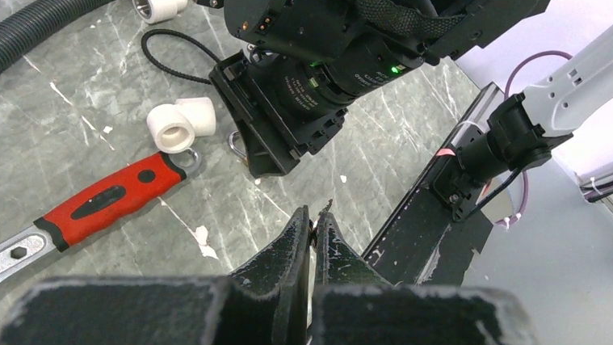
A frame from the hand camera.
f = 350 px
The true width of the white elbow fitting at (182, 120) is 6.0 centimetres.
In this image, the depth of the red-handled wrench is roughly 27.9 centimetres.
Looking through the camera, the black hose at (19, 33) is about 29.3 centimetres away.
